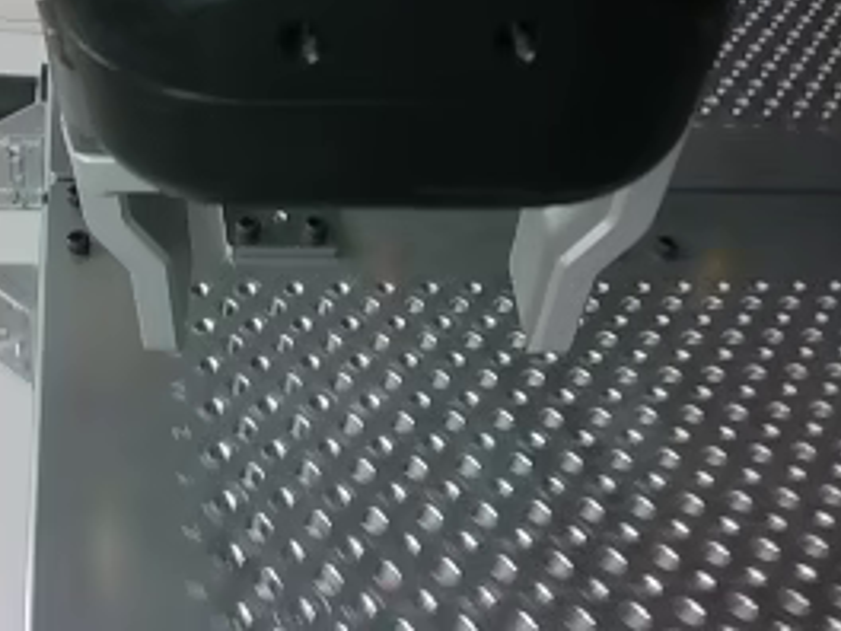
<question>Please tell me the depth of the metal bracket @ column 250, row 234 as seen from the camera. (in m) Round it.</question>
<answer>0.42</answer>
